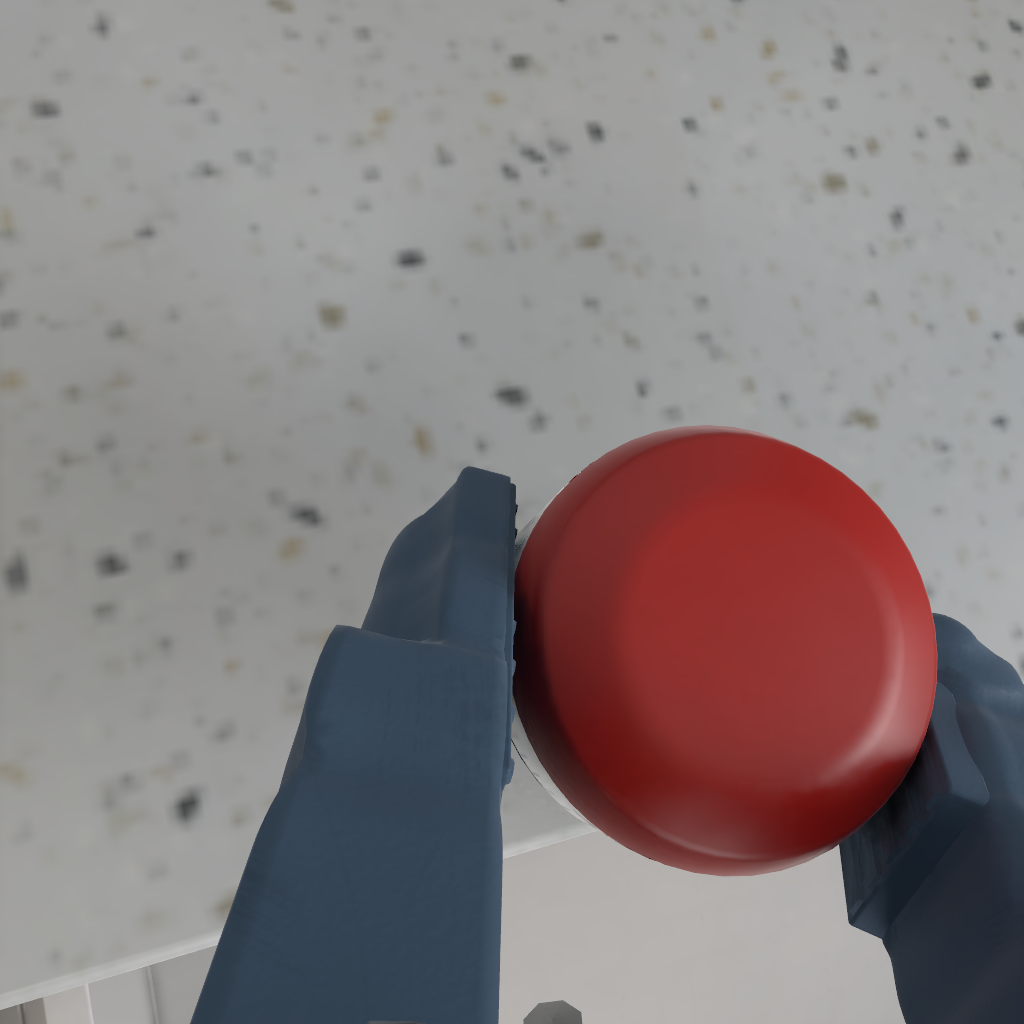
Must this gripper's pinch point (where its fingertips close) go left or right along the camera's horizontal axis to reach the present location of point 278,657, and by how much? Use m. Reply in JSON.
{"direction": "left", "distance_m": 0.051}

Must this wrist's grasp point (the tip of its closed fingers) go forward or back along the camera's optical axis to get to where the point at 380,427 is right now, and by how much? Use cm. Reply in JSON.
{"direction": "forward", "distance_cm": 6.3}

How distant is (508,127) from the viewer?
0.237m

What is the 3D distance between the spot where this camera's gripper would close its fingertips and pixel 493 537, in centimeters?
2.8

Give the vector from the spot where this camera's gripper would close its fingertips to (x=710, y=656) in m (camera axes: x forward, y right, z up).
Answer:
(-0.043, 0.028, -0.010)

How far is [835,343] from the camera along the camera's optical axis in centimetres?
24.2

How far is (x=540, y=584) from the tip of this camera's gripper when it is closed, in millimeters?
40

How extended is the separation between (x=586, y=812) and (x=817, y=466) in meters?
0.057

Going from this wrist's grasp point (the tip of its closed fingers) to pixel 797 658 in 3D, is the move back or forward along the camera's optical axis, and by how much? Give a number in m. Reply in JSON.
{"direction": "back", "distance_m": 0.041}

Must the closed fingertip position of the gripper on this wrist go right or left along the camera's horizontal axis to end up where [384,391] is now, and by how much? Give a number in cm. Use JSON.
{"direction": "left", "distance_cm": 2.9}

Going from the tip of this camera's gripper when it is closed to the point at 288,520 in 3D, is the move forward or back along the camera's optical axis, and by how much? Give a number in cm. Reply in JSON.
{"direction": "forward", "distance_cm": 5.4}

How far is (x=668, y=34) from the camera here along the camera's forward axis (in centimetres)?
25.4

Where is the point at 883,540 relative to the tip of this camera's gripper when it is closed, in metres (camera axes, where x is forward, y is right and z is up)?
(-0.032, 0.054, 0.004)

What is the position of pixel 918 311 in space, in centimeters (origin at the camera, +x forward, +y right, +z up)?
(25.0, 11.8, 5.8)

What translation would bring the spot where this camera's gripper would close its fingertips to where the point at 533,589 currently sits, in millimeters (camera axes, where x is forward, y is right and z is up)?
(-39, 6, -2)

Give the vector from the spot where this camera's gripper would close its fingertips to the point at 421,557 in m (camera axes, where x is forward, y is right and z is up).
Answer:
(-0.026, -0.010, 0.002)

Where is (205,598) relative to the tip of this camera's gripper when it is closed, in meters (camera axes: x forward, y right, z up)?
(0.047, -0.067, -0.012)

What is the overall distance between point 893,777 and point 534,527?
0.058m

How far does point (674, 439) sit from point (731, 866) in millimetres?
56

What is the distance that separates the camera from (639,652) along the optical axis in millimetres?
106
